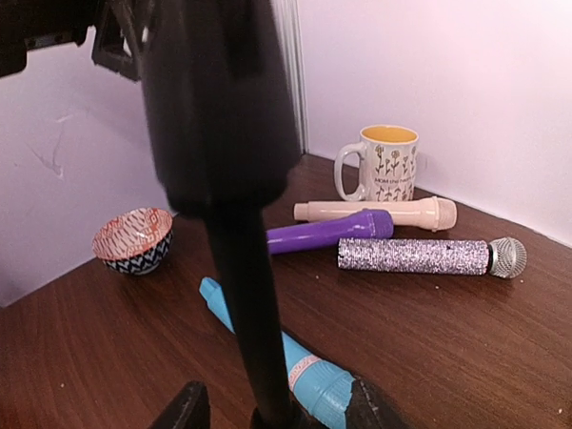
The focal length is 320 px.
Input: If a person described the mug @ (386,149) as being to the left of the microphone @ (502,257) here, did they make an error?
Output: no
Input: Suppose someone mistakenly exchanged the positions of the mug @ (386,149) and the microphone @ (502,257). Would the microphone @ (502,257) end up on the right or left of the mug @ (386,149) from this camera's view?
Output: left
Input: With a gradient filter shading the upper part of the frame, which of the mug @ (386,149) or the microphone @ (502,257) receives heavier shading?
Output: the mug
